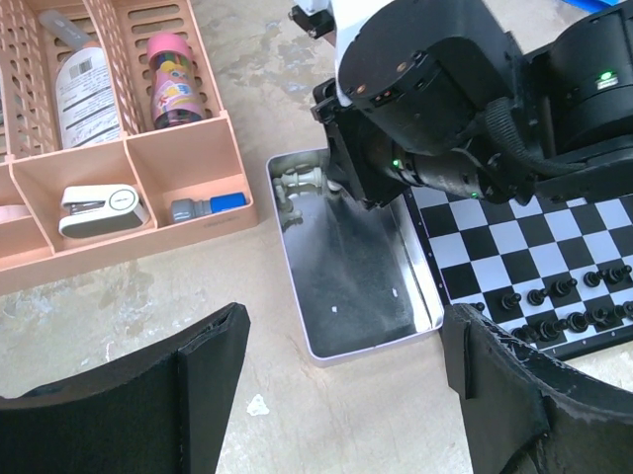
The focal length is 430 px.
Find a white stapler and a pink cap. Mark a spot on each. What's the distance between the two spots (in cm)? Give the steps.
White stapler: pixel (106, 209), depth ≈ 34.5 cm
Pink cap: pixel (164, 43), depth ≈ 43.0 cm
Gap in the image plane ≈ 17.6 cm
Depth gap = 43.0 − 34.5 = 8.5 cm
Total distance = √(gap in the image plane² + depth gap²) = √(17.6² + 8.5²) = 19.5 cm
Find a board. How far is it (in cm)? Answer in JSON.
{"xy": [507, 247], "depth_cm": 41.8}
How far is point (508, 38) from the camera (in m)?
0.205
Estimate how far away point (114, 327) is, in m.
0.362
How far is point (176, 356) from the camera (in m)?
0.092
